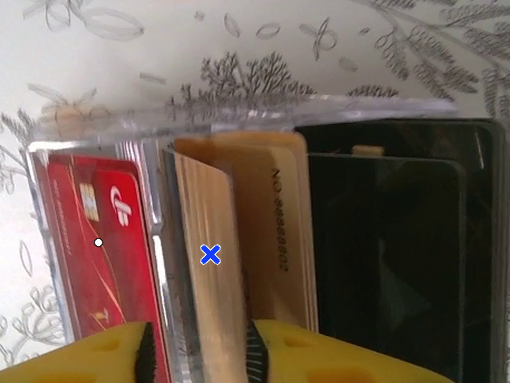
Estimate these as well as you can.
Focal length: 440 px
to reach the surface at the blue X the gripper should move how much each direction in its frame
0.002 m right, 0.011 m up and 0.016 m forward to reach the surface at the blue X.
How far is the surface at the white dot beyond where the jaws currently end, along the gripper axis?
0.044 m more.
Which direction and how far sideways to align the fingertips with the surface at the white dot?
Probably 0.031 m left.
